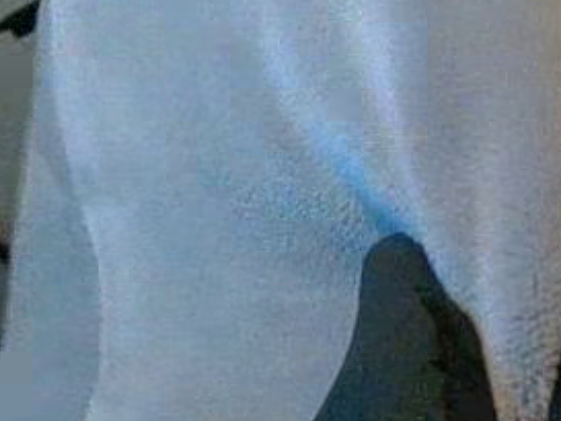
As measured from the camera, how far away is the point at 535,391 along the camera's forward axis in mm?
67

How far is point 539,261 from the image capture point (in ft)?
0.24

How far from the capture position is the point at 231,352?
123 millimetres

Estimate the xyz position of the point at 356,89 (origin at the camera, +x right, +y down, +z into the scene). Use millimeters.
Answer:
(9, -15, 101)

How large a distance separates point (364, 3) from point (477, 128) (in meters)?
0.03

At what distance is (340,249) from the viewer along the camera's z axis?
110 mm

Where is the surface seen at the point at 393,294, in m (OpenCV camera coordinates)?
(0.011, 0.008, 0.077)

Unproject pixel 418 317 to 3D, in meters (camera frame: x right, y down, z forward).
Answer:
(0.012, 0.009, 0.073)

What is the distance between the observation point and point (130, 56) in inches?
5.48

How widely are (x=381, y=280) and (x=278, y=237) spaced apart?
0.04 m

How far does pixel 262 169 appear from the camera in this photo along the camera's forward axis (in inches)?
4.62

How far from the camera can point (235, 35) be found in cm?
12.3

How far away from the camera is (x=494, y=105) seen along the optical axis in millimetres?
86

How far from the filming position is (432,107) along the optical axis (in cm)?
8.9

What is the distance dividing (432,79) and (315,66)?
0.85 inches

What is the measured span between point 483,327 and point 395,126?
2.9 centimetres

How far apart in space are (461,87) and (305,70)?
0.03 m
